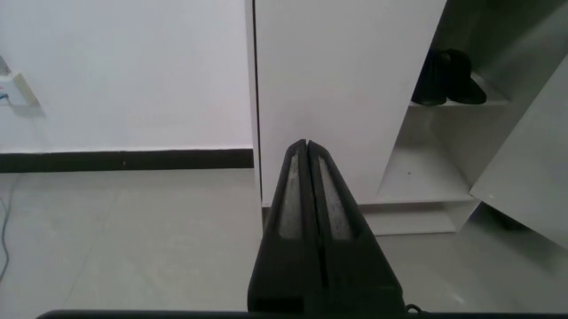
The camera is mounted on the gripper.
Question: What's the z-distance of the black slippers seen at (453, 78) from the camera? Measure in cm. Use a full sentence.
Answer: From where the picture was taken, the black slippers seen at (453, 78) is about 59.9cm away.

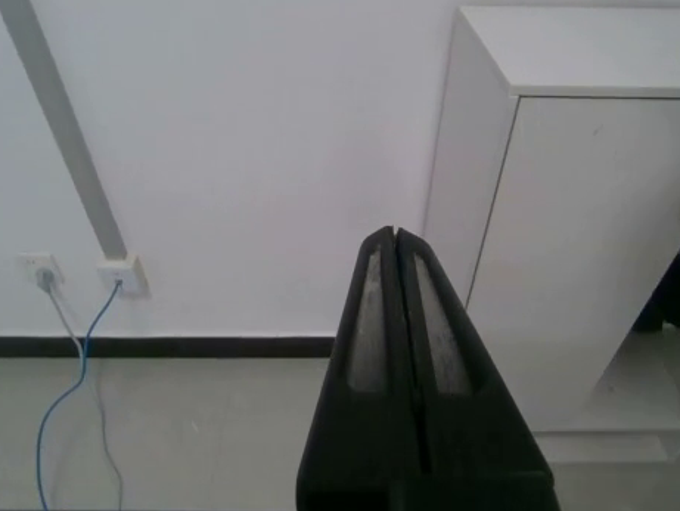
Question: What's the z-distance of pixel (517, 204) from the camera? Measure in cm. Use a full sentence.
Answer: From where the picture was taken, pixel (517, 204) is about 50.5cm away.

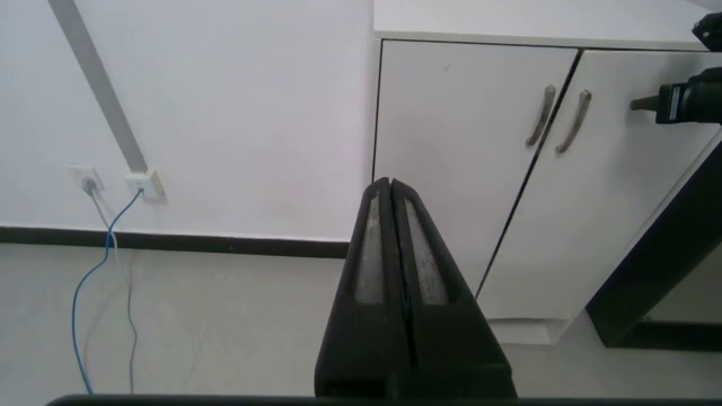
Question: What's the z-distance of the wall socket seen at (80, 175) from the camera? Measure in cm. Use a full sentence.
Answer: From where the picture was taken, the wall socket seen at (80, 175) is about 99.5cm away.

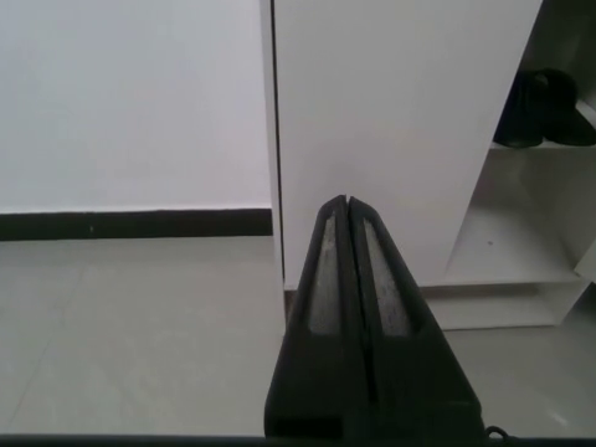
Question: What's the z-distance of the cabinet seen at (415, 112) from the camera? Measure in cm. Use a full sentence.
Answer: From where the picture was taken, the cabinet seen at (415, 112) is about 43.2cm away.

